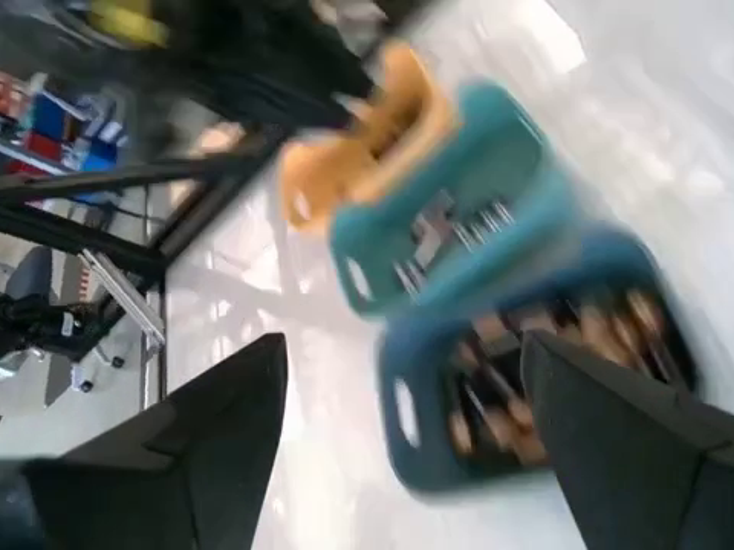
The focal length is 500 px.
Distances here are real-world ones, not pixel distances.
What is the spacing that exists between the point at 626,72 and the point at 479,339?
195 mm

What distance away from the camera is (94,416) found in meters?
3.005

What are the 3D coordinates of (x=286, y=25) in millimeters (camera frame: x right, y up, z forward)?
(-44, 137, 269)

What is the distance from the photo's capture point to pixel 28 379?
3.896 m

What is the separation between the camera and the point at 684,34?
0.977 ft

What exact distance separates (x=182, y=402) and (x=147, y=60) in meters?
0.217

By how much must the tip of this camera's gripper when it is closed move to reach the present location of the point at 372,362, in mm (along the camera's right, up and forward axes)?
(-4, -50, 277)

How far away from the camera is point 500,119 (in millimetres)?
326

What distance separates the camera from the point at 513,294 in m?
0.286

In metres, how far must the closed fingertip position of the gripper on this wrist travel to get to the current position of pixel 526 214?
0.183

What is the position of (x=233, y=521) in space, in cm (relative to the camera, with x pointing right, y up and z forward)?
(-2.0, -3.7, 7.3)

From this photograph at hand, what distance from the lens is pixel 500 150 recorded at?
34.7 centimetres

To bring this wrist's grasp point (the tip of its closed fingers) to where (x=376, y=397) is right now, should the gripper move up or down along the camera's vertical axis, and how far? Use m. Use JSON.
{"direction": "down", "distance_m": 0.074}

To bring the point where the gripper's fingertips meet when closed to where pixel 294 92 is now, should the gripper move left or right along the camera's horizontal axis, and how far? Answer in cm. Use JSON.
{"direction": "left", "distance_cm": 4.7}

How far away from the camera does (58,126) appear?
3.415m

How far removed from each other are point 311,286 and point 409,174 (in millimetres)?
163

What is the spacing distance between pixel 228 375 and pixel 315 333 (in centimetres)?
36.5

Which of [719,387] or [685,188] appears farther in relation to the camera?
[685,188]

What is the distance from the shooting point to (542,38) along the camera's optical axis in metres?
0.372

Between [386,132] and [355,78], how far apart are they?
0.137m

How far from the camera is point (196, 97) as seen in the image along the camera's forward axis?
0.239 metres

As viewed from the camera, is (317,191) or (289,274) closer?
(317,191)

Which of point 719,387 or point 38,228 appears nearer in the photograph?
point 719,387

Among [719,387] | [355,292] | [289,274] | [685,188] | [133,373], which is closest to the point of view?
[719,387]

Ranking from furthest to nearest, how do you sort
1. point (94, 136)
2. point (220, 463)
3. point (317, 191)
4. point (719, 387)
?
1. point (94, 136)
2. point (317, 191)
3. point (719, 387)
4. point (220, 463)

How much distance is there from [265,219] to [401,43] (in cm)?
23.5

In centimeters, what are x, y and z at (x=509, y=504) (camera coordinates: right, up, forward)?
(8.1, -13.1, 28.3)
